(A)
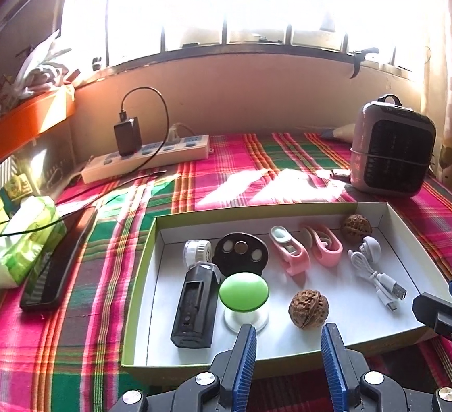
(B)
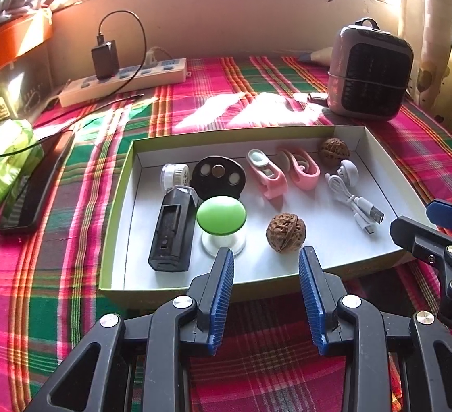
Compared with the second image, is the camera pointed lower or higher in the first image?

higher

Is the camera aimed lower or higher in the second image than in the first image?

lower

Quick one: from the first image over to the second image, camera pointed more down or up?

down

